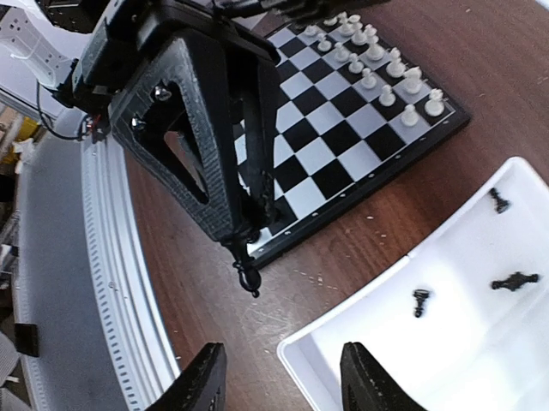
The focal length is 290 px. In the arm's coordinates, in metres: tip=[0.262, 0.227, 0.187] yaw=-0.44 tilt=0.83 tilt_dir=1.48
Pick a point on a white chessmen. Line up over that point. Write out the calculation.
White chessmen: at (369, 81)
Where the gripper would land: (349, 323)
Offset right in the picture ~ 0.050 m
Offset up in the picture ~ 0.237 m
Picture right, in the arm's axes = (cos(yaw), sin(yaw)) = (cos(-0.44), sin(-0.44)) = (0.905, -0.426)
Picture up, in the arm's axes = (-sin(yaw), cos(yaw)) = (0.426, 0.905)
Move = offset right * picture right + offset up * picture up = 0.050 * (0.905, -0.426) + 0.237 * (0.426, 0.905) = (0.146, 0.193) m
Target = tip + move = (0.262, 0.227) + (0.146, 0.193) = (0.408, 0.420) m
Distance to move = sqrt(0.146**2 + 0.193**2) = 0.242 m
Lined up to begin with (within 0.02 m)? 0.242 >= 0.02, so no
